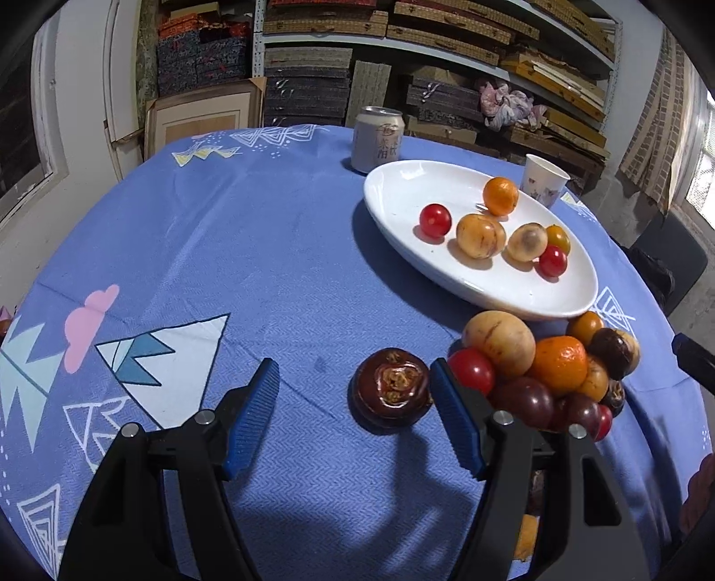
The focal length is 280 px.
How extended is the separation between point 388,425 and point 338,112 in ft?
4.335

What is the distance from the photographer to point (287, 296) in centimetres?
18.3

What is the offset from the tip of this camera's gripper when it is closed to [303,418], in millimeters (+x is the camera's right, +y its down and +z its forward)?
(-25, 29, -3)

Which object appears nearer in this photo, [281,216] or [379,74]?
[281,216]

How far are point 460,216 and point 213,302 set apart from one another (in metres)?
0.255

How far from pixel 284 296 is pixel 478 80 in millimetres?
1486

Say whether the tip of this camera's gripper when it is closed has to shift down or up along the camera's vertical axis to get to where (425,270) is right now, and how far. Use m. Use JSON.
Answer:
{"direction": "up", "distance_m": 0.051}

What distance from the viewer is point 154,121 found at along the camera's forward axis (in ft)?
2.873

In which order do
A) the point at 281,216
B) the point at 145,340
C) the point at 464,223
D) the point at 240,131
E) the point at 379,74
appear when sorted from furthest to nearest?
the point at 379,74 → the point at 240,131 → the point at 281,216 → the point at 464,223 → the point at 145,340

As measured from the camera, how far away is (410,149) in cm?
42.5

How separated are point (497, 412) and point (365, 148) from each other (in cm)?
32.9

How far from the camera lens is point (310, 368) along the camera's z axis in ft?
0.488

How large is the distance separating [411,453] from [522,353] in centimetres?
7.7

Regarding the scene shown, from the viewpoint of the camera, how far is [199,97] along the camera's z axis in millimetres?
865

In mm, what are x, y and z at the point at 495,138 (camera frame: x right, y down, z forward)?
(720, -786, 1092)

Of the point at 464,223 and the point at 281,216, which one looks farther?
the point at 281,216

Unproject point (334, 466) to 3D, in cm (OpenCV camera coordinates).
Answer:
(-0.9, 8.2, 11.2)

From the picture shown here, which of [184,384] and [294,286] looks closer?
[184,384]

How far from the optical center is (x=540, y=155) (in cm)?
102.9

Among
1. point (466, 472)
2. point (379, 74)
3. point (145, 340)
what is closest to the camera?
point (466, 472)

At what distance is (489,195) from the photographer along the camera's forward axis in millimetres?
265

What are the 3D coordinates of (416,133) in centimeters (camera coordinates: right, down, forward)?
(29.6, -75.2, 110.9)

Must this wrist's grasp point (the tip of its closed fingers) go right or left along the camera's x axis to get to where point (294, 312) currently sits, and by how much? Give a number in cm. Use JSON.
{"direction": "left", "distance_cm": 3.8}

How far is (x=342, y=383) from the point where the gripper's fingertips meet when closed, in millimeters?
21

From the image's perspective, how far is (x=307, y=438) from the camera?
121 mm

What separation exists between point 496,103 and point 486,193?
1.137m

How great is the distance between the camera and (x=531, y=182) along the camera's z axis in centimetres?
30.0
